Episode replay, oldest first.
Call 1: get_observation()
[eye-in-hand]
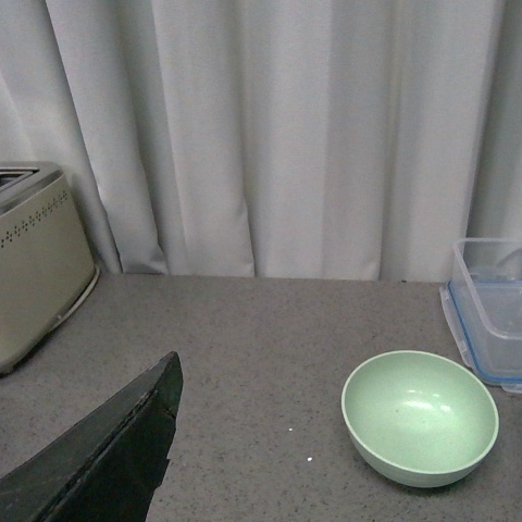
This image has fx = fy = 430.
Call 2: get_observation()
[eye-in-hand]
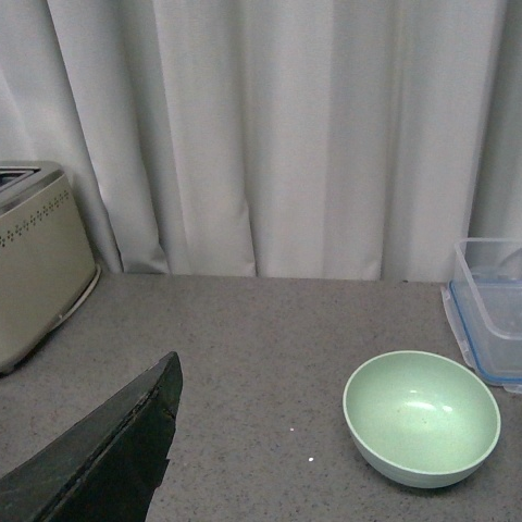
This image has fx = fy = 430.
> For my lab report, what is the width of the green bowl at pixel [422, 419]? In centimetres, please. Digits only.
13.4
